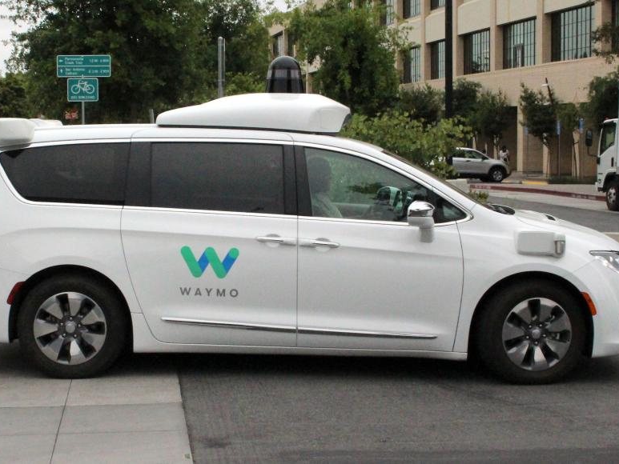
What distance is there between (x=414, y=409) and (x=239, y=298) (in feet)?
4.52

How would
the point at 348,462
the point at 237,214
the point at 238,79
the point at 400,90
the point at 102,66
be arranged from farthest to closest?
the point at 400,90 → the point at 238,79 → the point at 102,66 → the point at 237,214 → the point at 348,462

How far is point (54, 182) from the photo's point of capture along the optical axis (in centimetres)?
691

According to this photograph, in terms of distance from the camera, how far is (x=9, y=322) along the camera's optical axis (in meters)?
6.83

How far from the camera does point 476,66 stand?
5468cm

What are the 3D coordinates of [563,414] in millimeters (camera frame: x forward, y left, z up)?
(6067, -1491, -1070)

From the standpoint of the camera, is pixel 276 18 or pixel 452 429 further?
pixel 276 18

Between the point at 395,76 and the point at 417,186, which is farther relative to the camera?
the point at 395,76

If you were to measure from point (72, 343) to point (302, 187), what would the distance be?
1.84 meters

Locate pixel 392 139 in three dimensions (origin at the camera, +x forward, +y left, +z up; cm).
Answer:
(1229, -99, 111)

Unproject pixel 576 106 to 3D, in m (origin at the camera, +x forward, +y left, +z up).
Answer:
(43.51, -11.23, 5.28)

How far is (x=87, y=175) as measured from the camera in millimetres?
6894

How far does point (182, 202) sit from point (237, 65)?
69667 mm

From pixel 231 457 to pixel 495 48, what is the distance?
4861cm

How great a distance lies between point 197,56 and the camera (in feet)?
125

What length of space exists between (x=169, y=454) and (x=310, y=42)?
3922cm

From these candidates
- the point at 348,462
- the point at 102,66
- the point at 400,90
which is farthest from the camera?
the point at 400,90

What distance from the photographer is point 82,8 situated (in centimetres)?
3323

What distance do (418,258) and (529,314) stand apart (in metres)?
0.81

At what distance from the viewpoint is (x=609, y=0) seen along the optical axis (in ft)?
137

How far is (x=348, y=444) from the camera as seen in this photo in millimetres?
5378

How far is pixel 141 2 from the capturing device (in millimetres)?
32968

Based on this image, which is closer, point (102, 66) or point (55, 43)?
point (102, 66)
